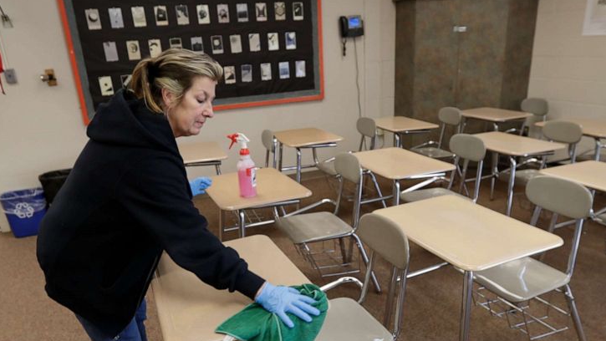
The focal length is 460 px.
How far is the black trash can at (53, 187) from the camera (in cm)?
379.1
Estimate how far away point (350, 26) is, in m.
4.918
